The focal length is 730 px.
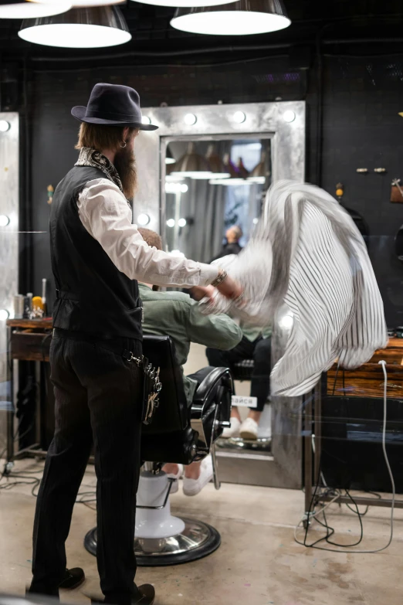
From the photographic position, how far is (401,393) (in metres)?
2.28

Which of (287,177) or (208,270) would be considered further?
(287,177)

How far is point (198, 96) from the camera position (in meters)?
3.15

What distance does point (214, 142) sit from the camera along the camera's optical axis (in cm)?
312

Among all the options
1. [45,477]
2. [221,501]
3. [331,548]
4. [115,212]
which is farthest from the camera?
[221,501]

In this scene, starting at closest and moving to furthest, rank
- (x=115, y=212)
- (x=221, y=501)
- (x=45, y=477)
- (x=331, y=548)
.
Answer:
(x=115, y=212), (x=45, y=477), (x=331, y=548), (x=221, y=501)

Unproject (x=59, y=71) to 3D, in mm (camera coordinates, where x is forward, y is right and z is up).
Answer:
(3160, -613, 993)

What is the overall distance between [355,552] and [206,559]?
0.56 m

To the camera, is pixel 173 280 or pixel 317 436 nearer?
pixel 173 280

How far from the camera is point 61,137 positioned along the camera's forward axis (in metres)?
3.31

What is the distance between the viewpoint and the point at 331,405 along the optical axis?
2398mm

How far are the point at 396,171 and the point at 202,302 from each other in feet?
2.56

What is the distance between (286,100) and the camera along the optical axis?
2.90m

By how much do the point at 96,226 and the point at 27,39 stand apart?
116 cm

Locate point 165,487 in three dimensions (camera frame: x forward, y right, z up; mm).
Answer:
(2875, -140, -722)

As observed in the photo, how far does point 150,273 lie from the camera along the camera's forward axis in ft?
6.20

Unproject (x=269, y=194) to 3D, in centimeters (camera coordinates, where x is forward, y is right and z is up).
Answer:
(215, 20, 32)

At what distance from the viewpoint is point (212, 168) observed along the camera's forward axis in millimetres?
3258

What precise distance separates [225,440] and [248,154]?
51.7 inches

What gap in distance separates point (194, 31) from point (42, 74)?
2.66 ft

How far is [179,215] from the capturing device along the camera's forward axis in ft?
10.8

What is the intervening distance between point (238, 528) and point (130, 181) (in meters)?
1.56

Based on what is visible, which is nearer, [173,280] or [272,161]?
[173,280]
